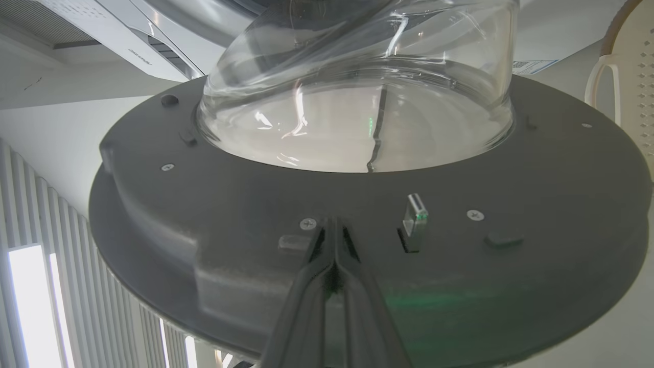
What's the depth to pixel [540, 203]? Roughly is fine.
13 cm
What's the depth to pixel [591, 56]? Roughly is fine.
45 cm
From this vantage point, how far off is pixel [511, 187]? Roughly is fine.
14 cm
